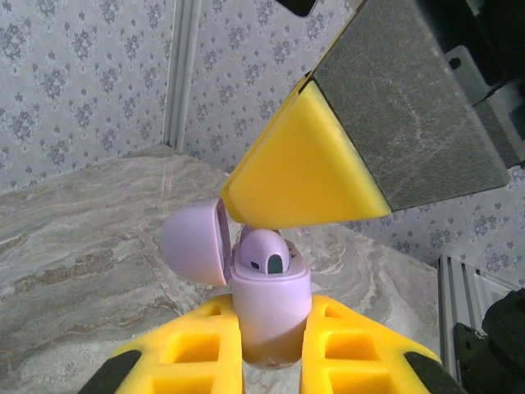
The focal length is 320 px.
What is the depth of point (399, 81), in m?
0.072
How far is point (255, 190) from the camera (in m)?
0.088
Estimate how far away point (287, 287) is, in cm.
7.4
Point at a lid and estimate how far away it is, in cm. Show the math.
Position in the image: (195, 234)
Opposite edges: (191, 205), (200, 282)
Span in the image = sqrt((200 - 191)**2 + (282 - 205)**2) = 78 px
Real span ~ 1.9 cm
Distance from the camera = focal length * real span / span in the image = 320 * 1.9 / 78 = 7.8 cm
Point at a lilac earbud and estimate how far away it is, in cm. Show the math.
Position in the image: (265, 254)
Opposite edges: (240, 251), (288, 251)
Span in the image = 288 - 240 = 48 px
Real span ~ 1.2 cm
Distance from the camera = focal length * real span / span in the image = 320 * 1.2 / 48 = 8.0 cm
